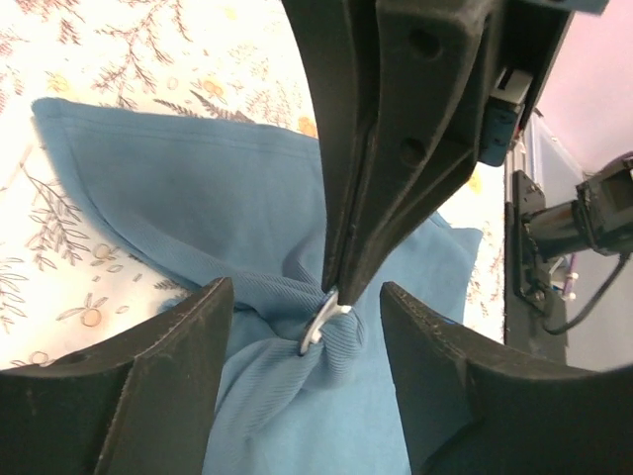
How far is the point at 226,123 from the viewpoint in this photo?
268 mm

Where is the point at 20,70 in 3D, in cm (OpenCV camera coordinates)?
(-15.2, -9.0, 20.2)

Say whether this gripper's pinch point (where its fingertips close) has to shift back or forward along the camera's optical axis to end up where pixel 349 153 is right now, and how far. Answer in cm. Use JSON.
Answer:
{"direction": "back", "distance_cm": 2.5}

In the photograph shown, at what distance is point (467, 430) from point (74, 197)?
205mm

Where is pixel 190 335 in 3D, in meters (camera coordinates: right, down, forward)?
(-0.031, 0.025, 0.101)

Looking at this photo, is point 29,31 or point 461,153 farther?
point 29,31

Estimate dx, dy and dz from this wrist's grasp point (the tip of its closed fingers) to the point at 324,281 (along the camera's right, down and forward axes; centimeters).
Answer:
(0.8, -0.1, 1.0)

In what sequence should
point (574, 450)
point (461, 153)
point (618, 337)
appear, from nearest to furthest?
point (574, 450) < point (461, 153) < point (618, 337)

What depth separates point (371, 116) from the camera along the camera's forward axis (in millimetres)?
116

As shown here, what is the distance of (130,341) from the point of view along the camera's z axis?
0.085 m

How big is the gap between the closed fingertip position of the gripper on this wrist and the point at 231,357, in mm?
78

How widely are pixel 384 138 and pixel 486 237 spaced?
0.369 m

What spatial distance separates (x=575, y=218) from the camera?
1.430 ft

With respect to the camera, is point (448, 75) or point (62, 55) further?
point (62, 55)

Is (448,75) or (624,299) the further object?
(624,299)

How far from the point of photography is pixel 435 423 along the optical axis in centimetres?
8.6

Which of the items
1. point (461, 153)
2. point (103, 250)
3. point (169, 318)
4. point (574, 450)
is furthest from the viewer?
point (103, 250)

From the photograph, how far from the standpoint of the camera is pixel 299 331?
0.721ft

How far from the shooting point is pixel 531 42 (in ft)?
0.360

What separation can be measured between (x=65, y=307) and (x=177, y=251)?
5.8cm

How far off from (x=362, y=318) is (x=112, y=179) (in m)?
0.187

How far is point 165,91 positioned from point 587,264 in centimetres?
64.1

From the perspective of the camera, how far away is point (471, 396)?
0.224ft

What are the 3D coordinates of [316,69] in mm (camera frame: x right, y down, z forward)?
(2, -49, 110)

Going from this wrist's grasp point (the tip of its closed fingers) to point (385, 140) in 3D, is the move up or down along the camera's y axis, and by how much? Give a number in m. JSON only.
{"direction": "up", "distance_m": 0.047}

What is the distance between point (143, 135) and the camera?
0.230m

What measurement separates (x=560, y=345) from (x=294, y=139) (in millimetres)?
409
